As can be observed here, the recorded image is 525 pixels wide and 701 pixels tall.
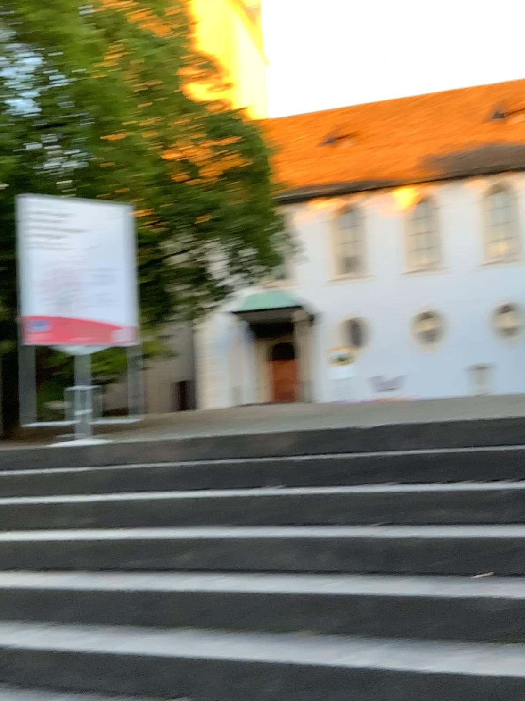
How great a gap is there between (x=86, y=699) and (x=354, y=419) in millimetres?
2215

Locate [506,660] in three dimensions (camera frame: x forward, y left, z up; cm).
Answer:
(225, -73, -93)

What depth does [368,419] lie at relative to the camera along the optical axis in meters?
4.20

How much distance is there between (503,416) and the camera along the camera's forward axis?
155 inches

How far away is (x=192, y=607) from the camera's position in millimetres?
2909

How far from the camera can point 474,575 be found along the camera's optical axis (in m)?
2.74

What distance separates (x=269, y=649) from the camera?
101 inches

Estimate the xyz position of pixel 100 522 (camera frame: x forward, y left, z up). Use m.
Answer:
(3.83, 0.83, -0.88)

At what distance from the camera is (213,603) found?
9.52ft

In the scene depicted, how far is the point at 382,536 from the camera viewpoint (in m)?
3.04

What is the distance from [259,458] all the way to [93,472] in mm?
1086

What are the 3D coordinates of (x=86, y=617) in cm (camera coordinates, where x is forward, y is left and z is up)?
(299, 71, -107)

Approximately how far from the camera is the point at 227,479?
382 cm

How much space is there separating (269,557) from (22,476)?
199 cm

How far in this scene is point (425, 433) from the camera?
3.85m
